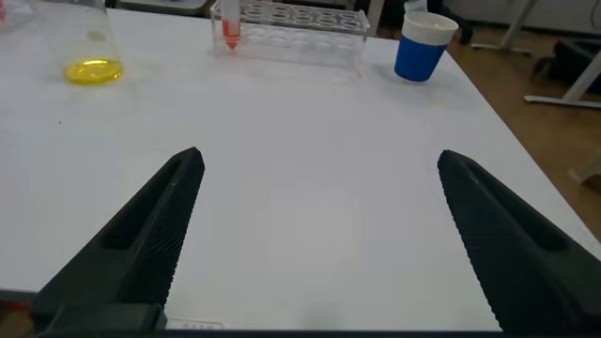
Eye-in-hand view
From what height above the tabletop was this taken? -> It's 0.23 meters up.
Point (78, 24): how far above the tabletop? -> Its height is 0.08 meters.
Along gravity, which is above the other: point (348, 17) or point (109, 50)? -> It's point (348, 17).
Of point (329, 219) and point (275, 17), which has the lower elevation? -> Point (329, 219) is lower.
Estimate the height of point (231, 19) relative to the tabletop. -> Its height is 0.06 meters.
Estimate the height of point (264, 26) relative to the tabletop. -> Its height is 0.05 meters.
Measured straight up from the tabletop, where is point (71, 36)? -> Its height is 0.06 meters.
